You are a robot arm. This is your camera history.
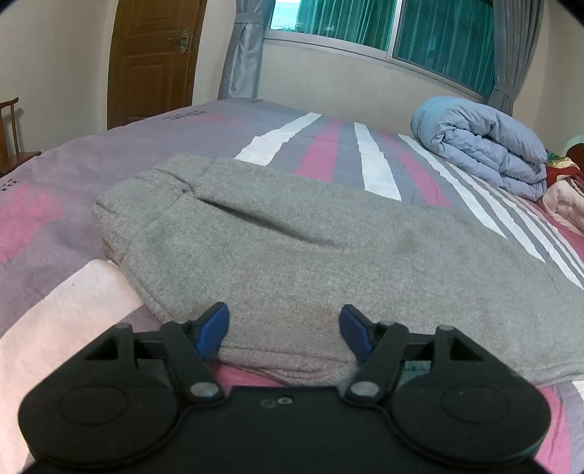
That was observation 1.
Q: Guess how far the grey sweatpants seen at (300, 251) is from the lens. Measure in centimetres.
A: 18.1cm.
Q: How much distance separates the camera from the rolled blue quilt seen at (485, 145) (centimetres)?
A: 68.3cm.
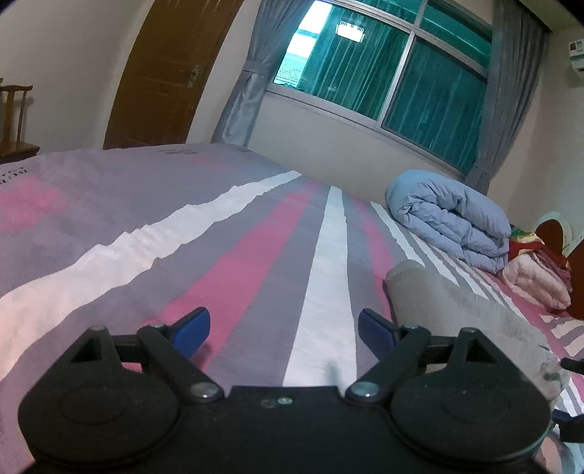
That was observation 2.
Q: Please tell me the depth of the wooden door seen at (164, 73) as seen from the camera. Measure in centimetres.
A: 143.4cm.
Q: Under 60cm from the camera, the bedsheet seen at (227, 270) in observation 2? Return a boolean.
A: True
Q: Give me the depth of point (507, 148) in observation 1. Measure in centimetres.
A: 66.3cm.
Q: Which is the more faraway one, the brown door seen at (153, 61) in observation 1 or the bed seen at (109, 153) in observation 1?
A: The brown door.
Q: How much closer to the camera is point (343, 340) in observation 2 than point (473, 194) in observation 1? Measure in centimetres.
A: 24.8cm.
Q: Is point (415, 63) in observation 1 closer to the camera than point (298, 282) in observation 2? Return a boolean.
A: False
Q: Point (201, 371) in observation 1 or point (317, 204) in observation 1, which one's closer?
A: Point (201, 371) in observation 1.
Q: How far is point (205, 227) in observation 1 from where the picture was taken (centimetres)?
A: 17.3cm.
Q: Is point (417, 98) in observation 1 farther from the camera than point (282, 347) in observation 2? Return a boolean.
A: True
